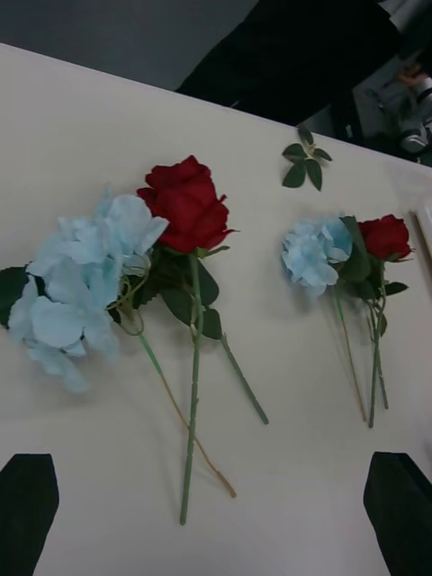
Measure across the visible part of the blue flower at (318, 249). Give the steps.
Real size ≈ 10.1 cm
Edge pixels: (293, 281), (341, 221)
Size in pixels = sqrt((341 - 293)^2 + (281 - 221)^2) = 77 px
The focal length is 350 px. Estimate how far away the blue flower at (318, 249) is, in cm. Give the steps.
Distance from the camera = focal length * real size / size in pixels = 350 * 10.1 / 77 = 45.9 cm
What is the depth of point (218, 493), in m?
0.35
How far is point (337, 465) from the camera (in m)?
0.46
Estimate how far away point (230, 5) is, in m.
2.02
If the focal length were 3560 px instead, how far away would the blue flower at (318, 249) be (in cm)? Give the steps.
Distance from the camera = focal length * real size / size in pixels = 3560 * 10.1 / 77 = 467.0 cm
